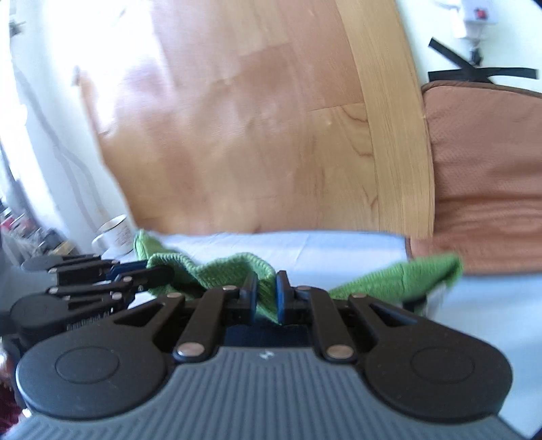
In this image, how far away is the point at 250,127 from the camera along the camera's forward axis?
377mm

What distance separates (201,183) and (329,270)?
11.16 inches

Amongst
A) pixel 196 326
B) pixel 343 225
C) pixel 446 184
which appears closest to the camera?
pixel 196 326

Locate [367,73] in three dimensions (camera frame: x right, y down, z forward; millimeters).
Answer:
(133, -192, 273)

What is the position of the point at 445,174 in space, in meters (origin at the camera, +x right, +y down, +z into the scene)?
(0.243, -0.060, 0.275)

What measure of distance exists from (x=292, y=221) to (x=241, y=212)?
0.10 metres

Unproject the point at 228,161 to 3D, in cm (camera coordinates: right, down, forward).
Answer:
(-6.4, -9.8, 42.1)

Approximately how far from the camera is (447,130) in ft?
0.82

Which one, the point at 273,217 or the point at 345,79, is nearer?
the point at 345,79

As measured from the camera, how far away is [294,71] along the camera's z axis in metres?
0.31

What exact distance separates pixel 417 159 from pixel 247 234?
330 mm

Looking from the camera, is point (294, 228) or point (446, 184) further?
point (294, 228)

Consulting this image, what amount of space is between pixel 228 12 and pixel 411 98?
298mm

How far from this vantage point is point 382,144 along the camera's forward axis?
308 mm

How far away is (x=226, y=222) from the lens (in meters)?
0.49

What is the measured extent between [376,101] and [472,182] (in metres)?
0.18

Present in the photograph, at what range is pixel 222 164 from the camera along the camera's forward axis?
1.407 ft

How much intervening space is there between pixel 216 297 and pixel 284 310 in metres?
0.03

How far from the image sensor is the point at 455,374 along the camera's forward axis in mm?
38

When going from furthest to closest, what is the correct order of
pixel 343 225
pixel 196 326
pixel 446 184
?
pixel 343 225, pixel 446 184, pixel 196 326

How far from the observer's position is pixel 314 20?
0.860ft

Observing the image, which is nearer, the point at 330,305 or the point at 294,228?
the point at 330,305

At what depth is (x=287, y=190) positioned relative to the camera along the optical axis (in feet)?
1.33
